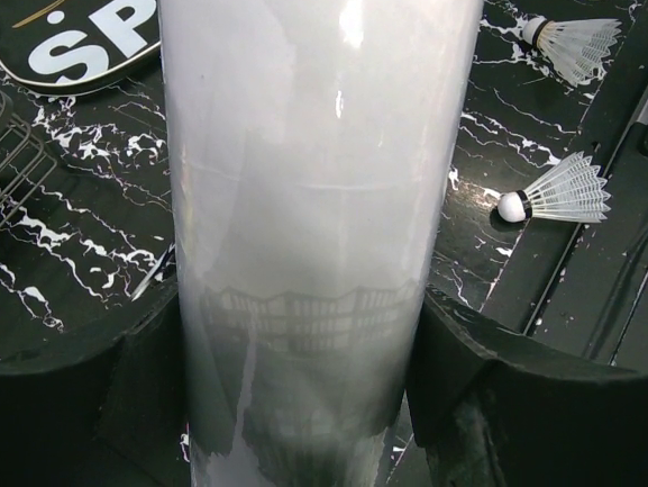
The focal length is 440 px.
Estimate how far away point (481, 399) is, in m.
0.079
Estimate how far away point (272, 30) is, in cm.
6.8
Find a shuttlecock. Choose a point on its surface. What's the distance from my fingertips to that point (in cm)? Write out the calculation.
Where the fingertips would meet: at (298, 278), depth ≈ 14.9 cm
Shuttlecock: at (575, 45), depth ≈ 43.1 cm
Ahead = object depth - fingertip depth = 43.1 - 14.9 = 28.2 cm
Right of the fingertips ≈ 27.2 cm
Down from the fingertips ≈ -19.4 cm
Total distance = √(ahead² + right² + down²) = √(28.2² + 27.2² + (-19.4)²) = 43.7 cm
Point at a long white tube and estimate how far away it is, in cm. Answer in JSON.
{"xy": [316, 62], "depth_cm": 6.9}
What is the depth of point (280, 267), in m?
0.082
